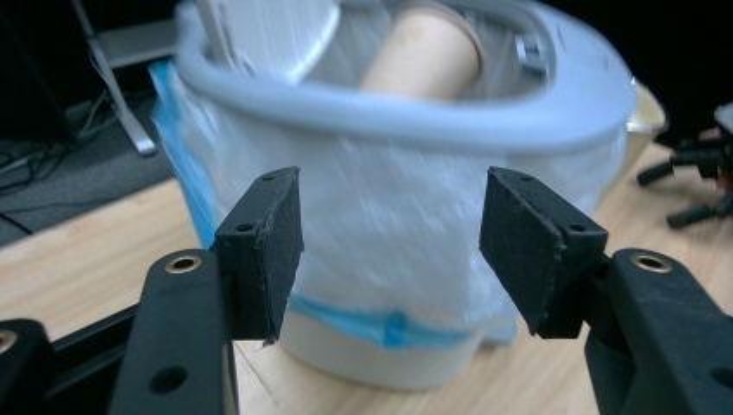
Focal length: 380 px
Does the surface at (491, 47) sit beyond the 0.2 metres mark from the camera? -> Yes
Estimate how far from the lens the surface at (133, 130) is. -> Approx. 167.9 centimetres
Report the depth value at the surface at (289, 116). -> Approx. 13.5 centimetres
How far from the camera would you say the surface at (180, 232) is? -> Approx. 41.7 centimetres
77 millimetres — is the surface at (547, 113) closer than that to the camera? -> No
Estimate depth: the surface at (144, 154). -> Approx. 158.1 centimetres
